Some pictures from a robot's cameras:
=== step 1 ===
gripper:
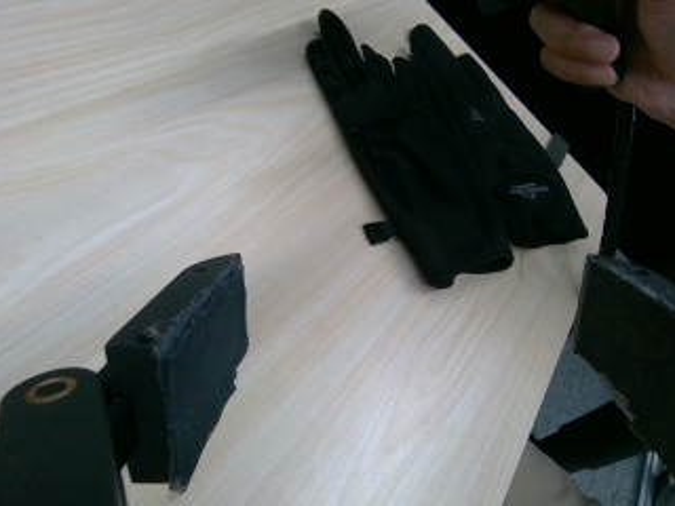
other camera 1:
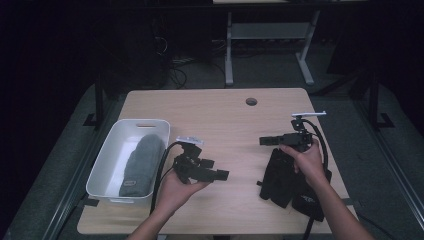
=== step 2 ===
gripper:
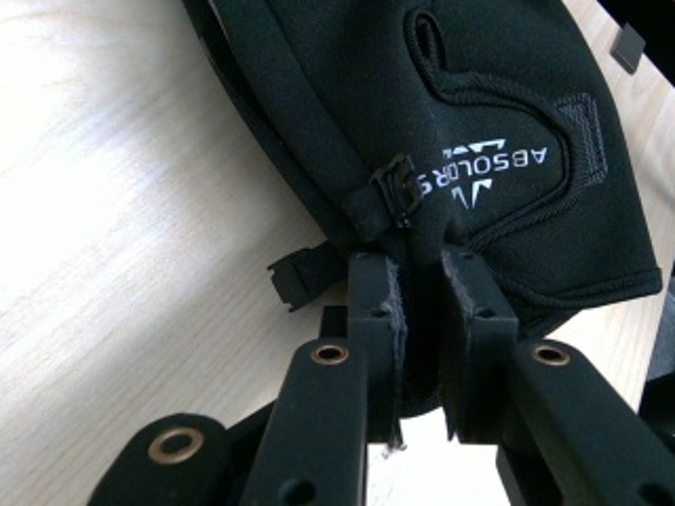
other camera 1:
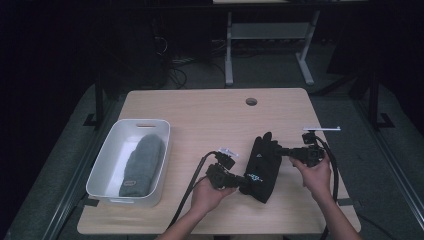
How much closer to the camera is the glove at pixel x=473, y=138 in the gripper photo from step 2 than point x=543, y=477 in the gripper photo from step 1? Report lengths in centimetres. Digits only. 25.1
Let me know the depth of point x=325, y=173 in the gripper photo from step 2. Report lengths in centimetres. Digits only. 9.7
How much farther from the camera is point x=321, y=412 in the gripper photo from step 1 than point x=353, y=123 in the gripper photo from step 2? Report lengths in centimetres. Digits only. 11.1
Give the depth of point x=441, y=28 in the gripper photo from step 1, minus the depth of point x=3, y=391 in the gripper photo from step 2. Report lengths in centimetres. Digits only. 31.6
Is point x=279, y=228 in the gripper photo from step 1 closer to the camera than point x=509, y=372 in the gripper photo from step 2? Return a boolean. false
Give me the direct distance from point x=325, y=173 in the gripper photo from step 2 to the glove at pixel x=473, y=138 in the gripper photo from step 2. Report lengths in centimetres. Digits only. 4.2
